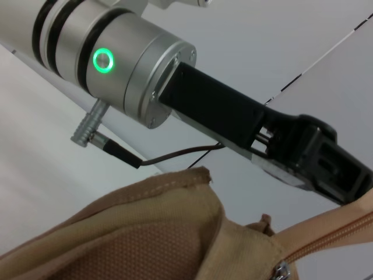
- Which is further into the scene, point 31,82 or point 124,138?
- Point 124,138.
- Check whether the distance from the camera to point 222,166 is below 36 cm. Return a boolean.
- False
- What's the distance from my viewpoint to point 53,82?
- 66.7 cm.
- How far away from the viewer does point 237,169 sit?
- 66.9 cm.
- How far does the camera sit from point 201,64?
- 63.5 cm.
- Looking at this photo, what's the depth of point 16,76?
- 60.0 cm.
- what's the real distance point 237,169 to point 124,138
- 23.6 cm.
